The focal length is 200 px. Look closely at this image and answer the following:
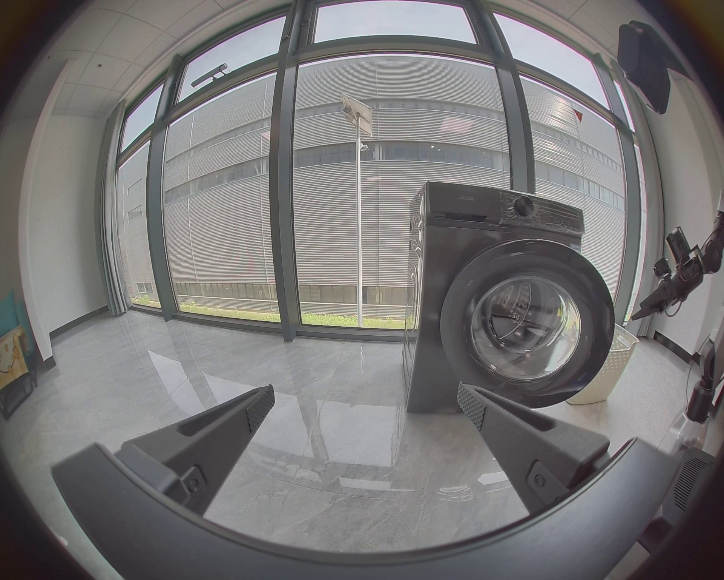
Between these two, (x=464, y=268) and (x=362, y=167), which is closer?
(x=464, y=268)

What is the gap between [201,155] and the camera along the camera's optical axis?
1.101 metres

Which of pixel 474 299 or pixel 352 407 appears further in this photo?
pixel 352 407

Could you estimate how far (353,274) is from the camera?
1.245 m

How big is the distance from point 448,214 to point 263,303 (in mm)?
1360

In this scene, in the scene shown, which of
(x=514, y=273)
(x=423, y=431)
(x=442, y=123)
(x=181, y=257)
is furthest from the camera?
(x=181, y=257)

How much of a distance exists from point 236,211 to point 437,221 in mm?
1353

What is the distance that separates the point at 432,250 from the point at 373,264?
2.323 feet

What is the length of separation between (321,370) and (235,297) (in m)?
0.976

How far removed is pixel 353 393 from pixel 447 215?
0.801m

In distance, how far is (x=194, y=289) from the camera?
144.8 centimetres

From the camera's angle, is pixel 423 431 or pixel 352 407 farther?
pixel 352 407

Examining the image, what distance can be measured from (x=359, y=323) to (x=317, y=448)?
0.847 metres

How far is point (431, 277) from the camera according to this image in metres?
0.535

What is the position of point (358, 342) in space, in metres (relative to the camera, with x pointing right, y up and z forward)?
(-0.012, -0.347, 1.269)

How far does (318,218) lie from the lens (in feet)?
3.857

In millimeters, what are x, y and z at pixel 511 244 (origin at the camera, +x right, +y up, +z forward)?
(439, 132, 474)

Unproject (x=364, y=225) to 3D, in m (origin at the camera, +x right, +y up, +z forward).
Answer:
(0.023, 0.390, 1.152)

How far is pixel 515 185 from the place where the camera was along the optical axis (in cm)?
91.6

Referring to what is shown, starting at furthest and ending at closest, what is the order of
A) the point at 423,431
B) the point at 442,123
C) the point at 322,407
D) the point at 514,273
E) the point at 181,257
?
1. the point at 181,257
2. the point at 442,123
3. the point at 322,407
4. the point at 423,431
5. the point at 514,273

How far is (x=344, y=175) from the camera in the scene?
1.081 metres

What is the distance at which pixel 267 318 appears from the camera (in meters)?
1.415

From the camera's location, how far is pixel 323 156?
105.9 cm
